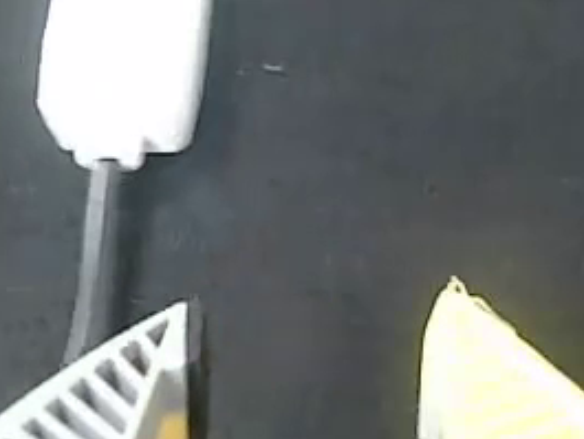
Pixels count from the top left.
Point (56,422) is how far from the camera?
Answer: 104mm
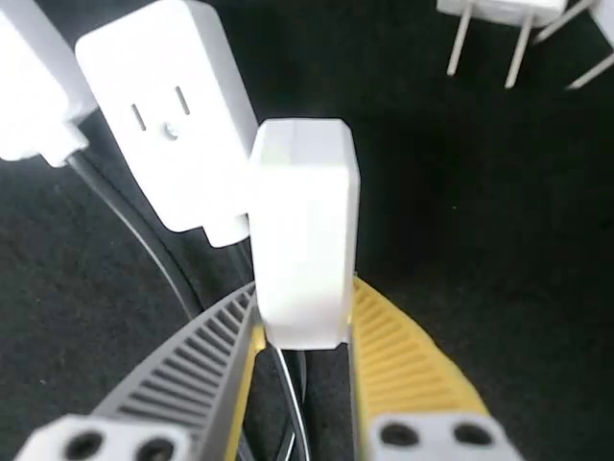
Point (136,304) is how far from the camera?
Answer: 143mm
